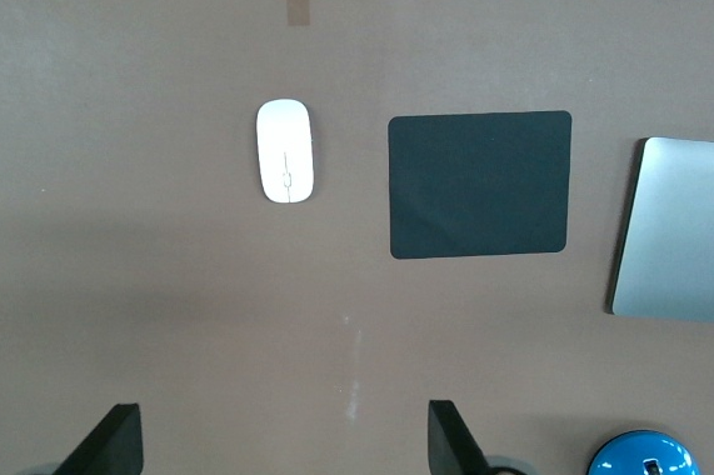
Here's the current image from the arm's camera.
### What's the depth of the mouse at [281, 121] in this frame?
approx. 525 millimeters

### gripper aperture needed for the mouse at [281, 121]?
approx. 58 millimeters

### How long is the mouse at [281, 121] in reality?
approx. 114 millimeters

